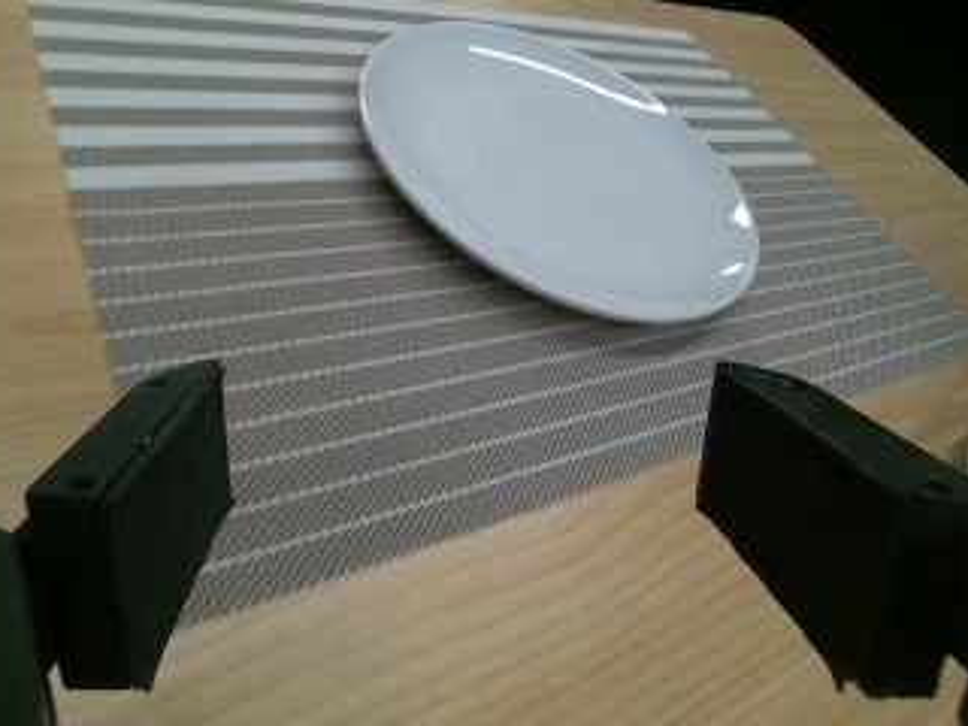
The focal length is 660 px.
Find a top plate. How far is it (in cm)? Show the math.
Position in the image: (549, 164)
Endpoints: (361, 74), (756, 272)
Apparent size = sqrt((756 - 361)^2 + (272 - 74)^2) = 442 px
Actual size: about 19.8 cm
Depth = focal length * actual size / apparent size = 660 * 19.8 / 442 = 29.6 cm
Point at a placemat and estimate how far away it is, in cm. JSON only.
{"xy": [443, 400], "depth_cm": 22.2}
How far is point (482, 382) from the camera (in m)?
0.232
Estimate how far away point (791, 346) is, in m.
0.304
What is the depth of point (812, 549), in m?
0.075
